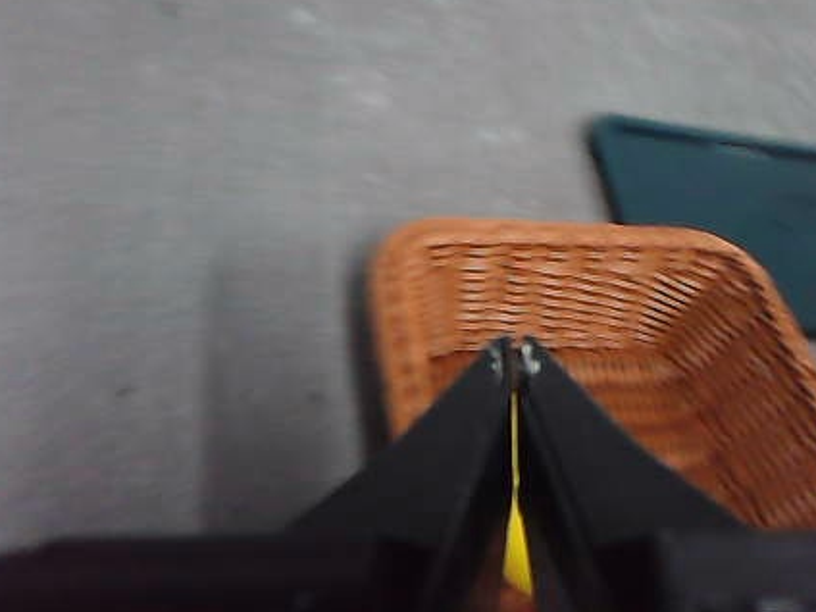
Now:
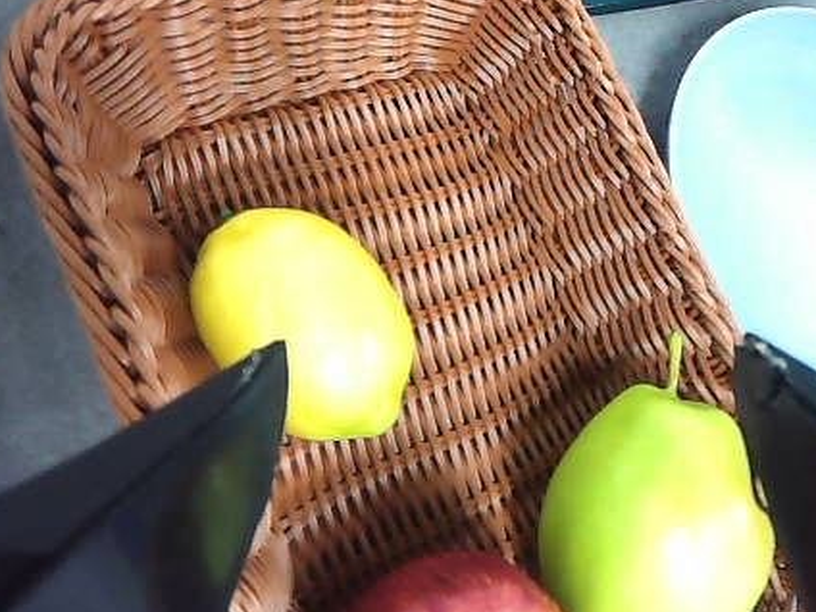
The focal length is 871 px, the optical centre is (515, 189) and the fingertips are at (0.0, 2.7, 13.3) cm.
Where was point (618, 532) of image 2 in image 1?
out of view
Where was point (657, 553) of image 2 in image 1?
out of view
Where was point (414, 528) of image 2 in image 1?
out of view
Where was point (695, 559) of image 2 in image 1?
out of view
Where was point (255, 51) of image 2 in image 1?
[521, 296]
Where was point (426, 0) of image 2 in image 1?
[650, 283]
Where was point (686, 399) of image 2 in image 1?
out of view
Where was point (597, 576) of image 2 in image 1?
out of view
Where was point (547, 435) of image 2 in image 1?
out of view
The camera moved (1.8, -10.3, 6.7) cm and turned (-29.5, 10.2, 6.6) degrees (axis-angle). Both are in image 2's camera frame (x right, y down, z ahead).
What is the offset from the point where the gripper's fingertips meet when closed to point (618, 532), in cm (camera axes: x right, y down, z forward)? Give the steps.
Same point in image 1: out of view, so can't triangulate
Depth ~ 26.8 cm
Right of the camera = (x - centre x) * depth / focal length = (618 - 515) * 26.8 / 871 = 3.2 cm
Down from the camera = (y - centre y) * depth / focal length = (532 - 189) * 26.8 / 871 = 10.6 cm
Offset = (right, down, depth) - fingertips = (3.2, 10.6, 26.8) - (0.0, 2.7, 13.3) = (3.2, 7.9, 13.5) cm
Between the fingers? no
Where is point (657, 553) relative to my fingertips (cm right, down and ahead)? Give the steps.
Same point in image 1: out of view, so can't triangulate
Depth ~ 26.3 cm
Right of the camera = (x - centre x) * depth / focal length = (657 - 515) * 26.3 / 871 = 4.3 cm
Down from the camera = (y - centre y) * depth / focal length = (553 - 189) * 26.3 / 871 = 11.0 cm
Offset = (right, down, depth) - fingertips = (4.3, 11.0, 26.3) - (0.0, 2.7, 13.3) = (4.3, 8.3, 13.0) cm
Between the fingers? no
